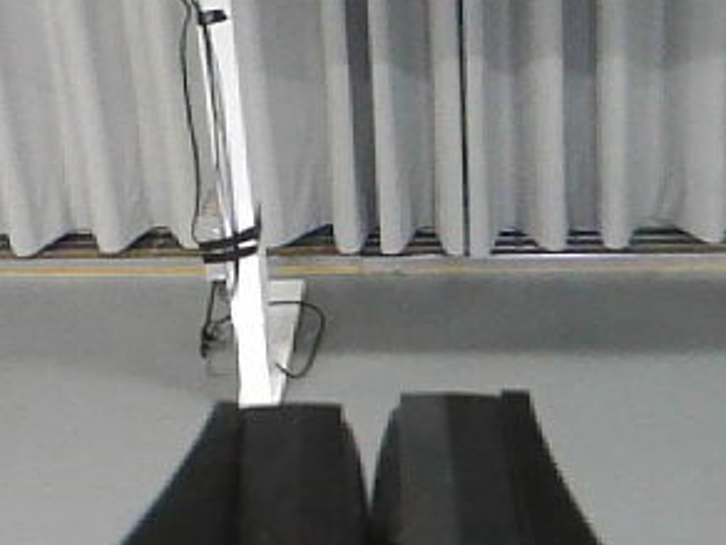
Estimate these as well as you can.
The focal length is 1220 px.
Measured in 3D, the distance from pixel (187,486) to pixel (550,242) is two hundred seven centimetres.
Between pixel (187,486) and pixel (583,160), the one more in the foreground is pixel (187,486).
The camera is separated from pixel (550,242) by two hundred fourteen centimetres.
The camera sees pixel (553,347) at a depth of one hundred ninety-four centimetres.
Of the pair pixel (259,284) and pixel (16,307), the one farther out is pixel (16,307).
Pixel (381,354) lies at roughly one hundred ninety-five centimetres from the camera.
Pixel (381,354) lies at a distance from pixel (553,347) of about twenty-seven centimetres.
